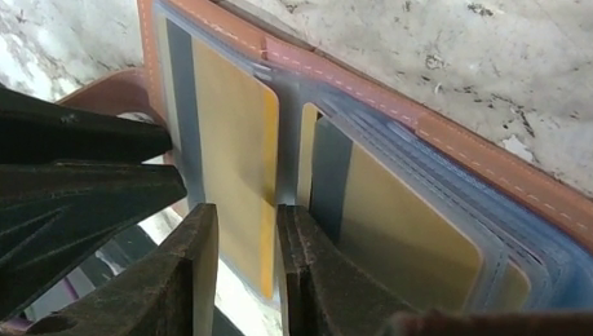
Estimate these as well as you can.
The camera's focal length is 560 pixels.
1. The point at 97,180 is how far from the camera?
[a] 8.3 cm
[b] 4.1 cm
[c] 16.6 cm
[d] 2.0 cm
c
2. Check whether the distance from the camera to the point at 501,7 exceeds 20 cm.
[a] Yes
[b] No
b
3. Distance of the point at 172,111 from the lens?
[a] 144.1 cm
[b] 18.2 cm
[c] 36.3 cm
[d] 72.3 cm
b
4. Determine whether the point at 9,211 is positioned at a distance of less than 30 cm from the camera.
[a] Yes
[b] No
a
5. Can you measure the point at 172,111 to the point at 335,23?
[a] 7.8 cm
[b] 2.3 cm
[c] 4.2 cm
a
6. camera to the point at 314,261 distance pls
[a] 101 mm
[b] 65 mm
a
